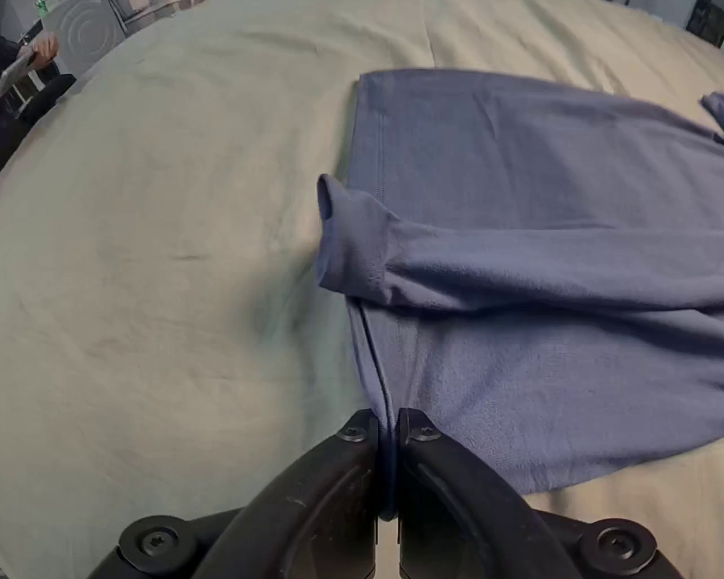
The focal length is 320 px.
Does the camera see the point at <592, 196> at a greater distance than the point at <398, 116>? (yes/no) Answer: No.
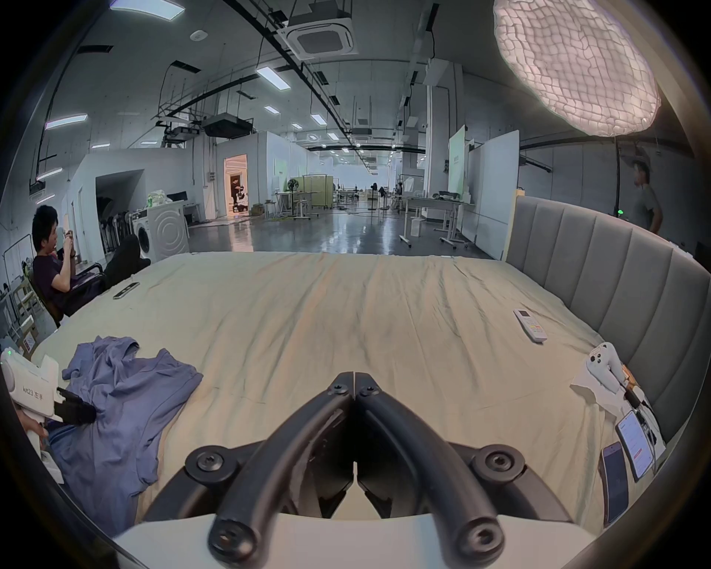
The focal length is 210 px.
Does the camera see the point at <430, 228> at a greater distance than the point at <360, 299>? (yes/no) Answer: Yes.
